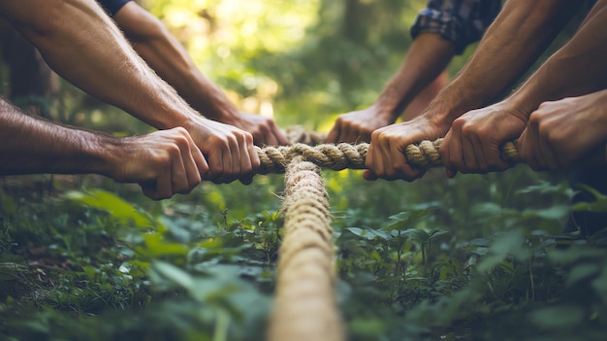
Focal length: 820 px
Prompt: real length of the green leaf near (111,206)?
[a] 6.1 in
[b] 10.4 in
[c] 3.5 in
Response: c

